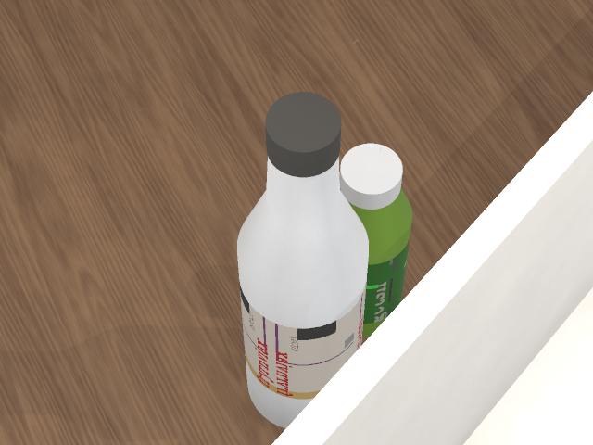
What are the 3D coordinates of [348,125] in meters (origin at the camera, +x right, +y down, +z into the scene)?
(0.032, -0.059, 0.803)

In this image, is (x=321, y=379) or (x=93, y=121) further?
(x=93, y=121)

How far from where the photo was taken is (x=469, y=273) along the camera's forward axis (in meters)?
0.491

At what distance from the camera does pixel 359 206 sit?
0.630m

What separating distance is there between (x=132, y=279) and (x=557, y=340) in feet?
0.789

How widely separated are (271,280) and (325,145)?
88mm

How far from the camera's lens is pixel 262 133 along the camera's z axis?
2.625ft

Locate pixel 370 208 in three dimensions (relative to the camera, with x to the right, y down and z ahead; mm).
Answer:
(35, -7, 629)

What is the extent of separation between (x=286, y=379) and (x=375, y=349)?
0.578 ft

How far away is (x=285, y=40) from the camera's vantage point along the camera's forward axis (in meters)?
0.841

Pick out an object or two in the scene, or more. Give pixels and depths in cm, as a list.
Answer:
- bottle [300,262]: 56.4 cm

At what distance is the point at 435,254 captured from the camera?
75.3cm

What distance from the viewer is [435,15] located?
2.795 ft

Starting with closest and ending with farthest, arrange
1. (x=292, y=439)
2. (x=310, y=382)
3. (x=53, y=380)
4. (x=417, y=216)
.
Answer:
(x=292, y=439) < (x=310, y=382) < (x=53, y=380) < (x=417, y=216)

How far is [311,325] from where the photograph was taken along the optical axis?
596 mm

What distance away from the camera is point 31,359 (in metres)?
0.717

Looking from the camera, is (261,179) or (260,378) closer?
(260,378)

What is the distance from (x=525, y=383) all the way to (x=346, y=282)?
6.80 inches
